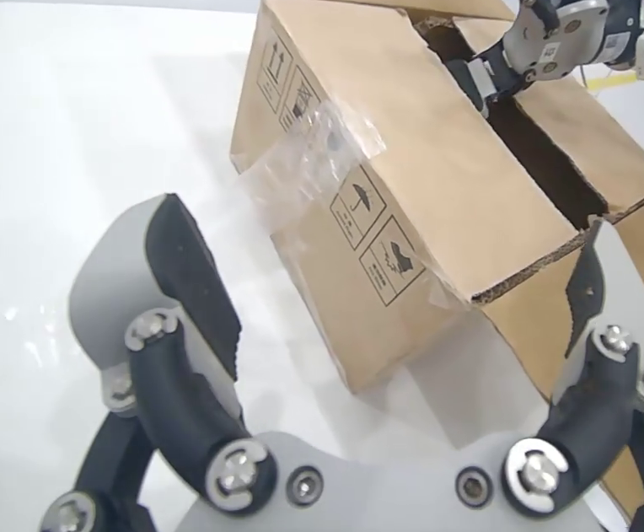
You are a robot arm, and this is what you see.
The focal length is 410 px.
Q: Which is more close to camera, pixel (324, 74) or pixel (440, 432)?
A: It looks like pixel (324, 74) is nearer.
Q: Which is more close to camera, pixel (264, 69) or pixel (271, 355)?
A: It looks like pixel (264, 69) is nearer.
Q: Which is more close to camera, pixel (573, 159) or pixel (360, 125)?
A: It looks like pixel (360, 125) is nearer.
Q: Is pixel (435, 528) more than 2.7 cm from where the picture was taken? True or false?
A: True
